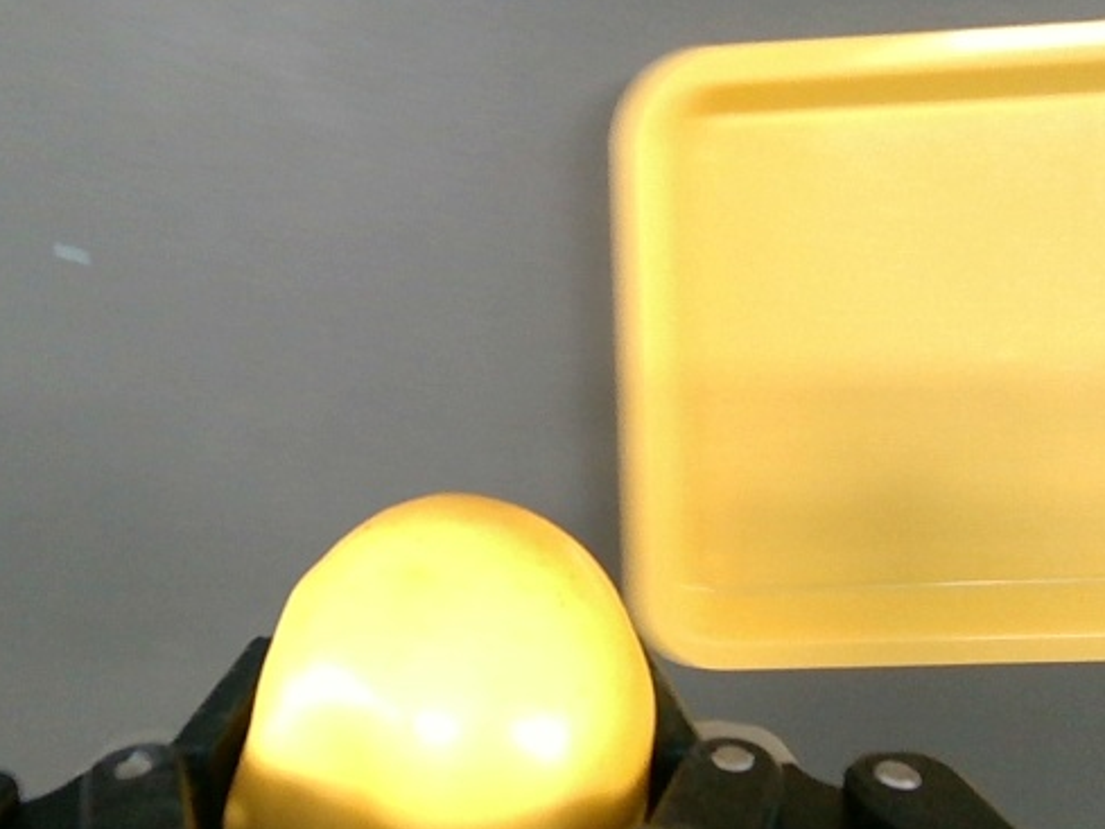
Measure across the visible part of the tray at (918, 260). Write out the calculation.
Real size ≈ 26.0 cm
Edges: (915, 35), (930, 662)
Apparent size = √((930 − 915)² + (662 − 35)²) = 627 px
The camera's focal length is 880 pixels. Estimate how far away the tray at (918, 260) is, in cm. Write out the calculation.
Depth = focal length × real size / apparent size = 880 × 26.0 / 627 = 36.5 cm
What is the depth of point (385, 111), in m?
0.377
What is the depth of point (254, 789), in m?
0.117
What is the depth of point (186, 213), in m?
0.391
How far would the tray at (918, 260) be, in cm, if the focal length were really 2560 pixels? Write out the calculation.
Depth = focal length × real size / apparent size = 2560 × 26.0 / 627 = 106.2 cm
